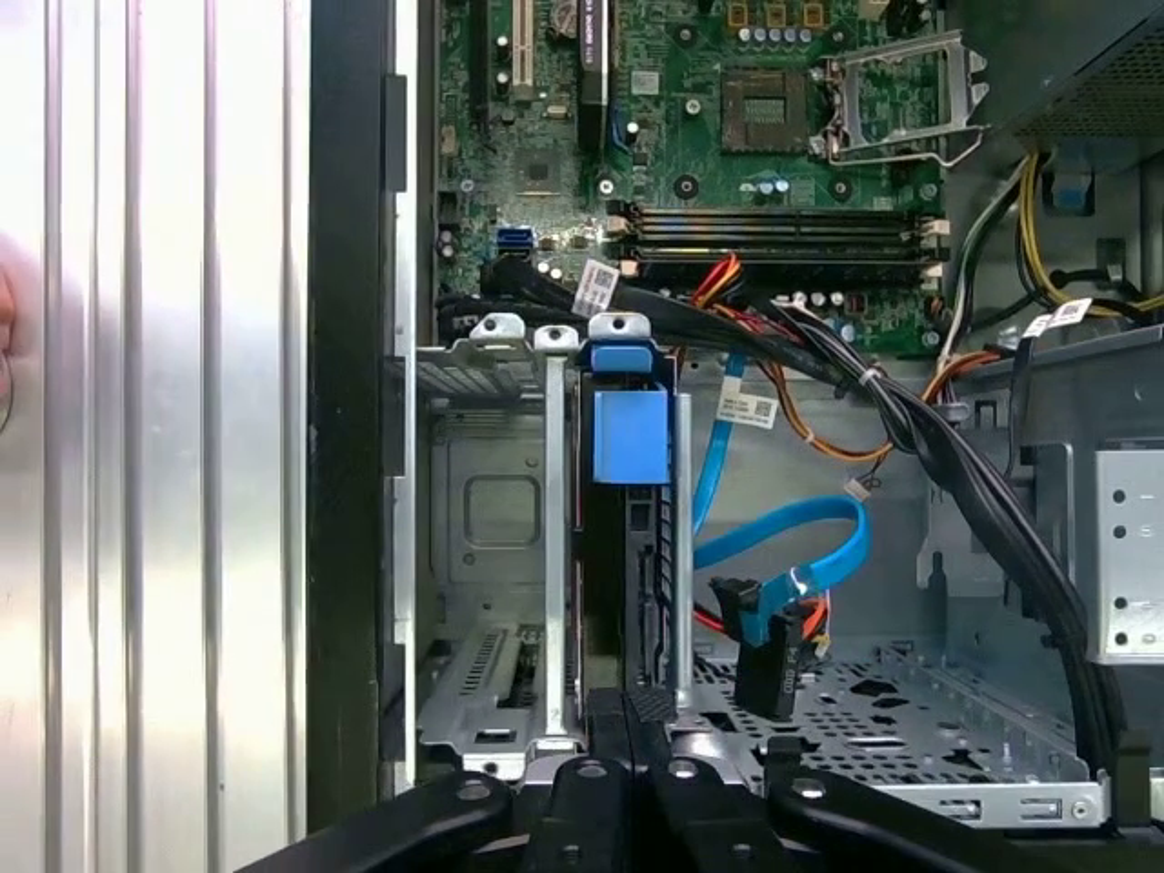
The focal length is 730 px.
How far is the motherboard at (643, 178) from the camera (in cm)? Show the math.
Actual span ≈ 24.2 cm
Edge pixels: (439, 178), (941, 178)
Span in the image = 941 - 439 = 502 px
Depth = focal length · actual span / span in the image = 730 · 24.2 / 502 = 35.2 cm
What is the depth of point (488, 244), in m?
0.344
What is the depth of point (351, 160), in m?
0.186
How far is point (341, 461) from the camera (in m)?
0.185
